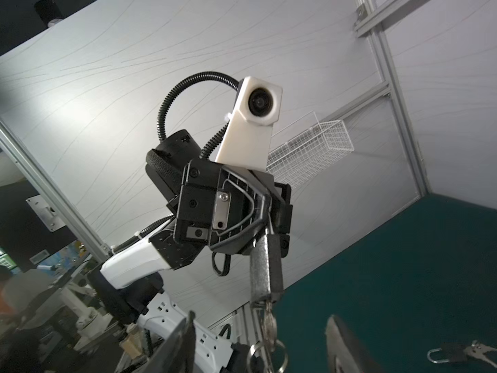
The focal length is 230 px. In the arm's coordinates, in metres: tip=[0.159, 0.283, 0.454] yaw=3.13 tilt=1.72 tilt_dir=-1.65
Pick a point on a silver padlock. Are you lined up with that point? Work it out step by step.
Silver padlock: pixel (265, 270)
Where the gripper would land if it went straight down: below the image
Error right in the image: about 0.008 m
Error up in the image: about 0.023 m
Image right, in the arm's axes = (cos(yaw), sin(yaw)) = (cos(3.13), sin(3.13)) = (-1.000, 0.012)
Image up, in the arm's axes = (-sin(yaw), cos(yaw)) = (-0.012, -1.000)
Move = error right * image right + error up * image up = 0.008 * (-1.000, 0.012) + 0.023 * (-0.012, -1.000) = (-0.008, -0.023) m
New position = tip + move = (0.159, 0.283) + (-0.008, -0.023) = (0.151, 0.260) m
Length of the move = sqrt((-0.008)^2 + (-0.023)^2) = 0.024 m
Lined up (within 0.02 m)? 0.024 >= 0.02, so no
